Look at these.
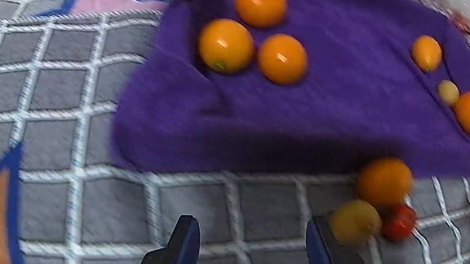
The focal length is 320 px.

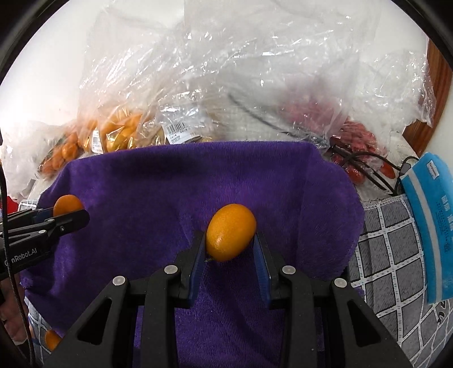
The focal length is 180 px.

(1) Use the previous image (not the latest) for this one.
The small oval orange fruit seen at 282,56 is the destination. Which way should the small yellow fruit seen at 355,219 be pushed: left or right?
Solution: left
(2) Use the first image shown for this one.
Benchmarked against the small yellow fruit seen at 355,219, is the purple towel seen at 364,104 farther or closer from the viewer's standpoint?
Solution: farther
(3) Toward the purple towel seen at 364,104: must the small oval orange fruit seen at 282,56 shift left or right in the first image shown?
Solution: right
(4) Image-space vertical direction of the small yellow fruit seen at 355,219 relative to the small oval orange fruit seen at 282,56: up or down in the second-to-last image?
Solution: down
